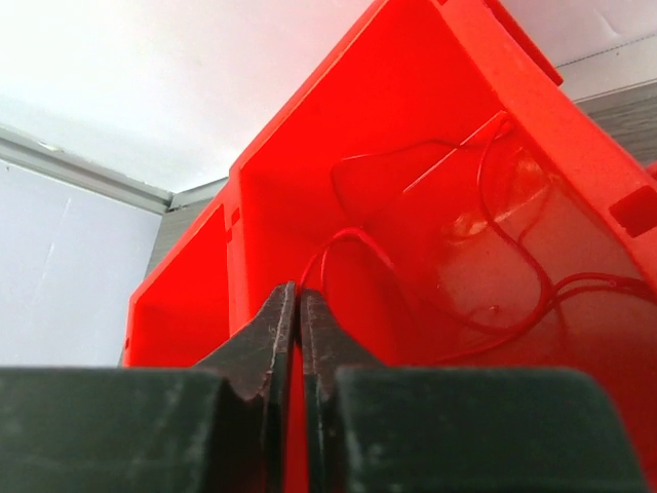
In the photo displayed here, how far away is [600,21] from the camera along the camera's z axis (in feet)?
0.563

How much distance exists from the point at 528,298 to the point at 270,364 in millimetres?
114

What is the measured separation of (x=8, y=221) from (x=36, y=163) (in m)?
0.076

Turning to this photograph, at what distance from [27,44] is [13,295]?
0.340 metres

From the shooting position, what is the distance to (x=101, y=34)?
260 millimetres

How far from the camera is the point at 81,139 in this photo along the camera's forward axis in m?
0.457

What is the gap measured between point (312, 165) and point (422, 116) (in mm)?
51

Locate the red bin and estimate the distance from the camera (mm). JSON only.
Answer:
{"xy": [359, 123], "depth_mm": 186}

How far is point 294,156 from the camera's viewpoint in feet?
0.633

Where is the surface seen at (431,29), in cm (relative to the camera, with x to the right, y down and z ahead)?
(3.5, -7.5, 15.4)

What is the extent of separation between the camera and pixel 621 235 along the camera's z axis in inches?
2.92

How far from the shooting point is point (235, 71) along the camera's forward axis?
265 mm

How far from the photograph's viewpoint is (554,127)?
0.289 ft

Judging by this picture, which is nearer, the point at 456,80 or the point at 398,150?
the point at 456,80

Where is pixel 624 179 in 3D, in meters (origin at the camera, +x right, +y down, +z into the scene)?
(0.050, -0.011, 0.077)

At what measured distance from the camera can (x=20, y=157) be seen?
501mm

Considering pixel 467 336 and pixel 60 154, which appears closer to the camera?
pixel 467 336

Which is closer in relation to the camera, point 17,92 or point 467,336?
point 467,336
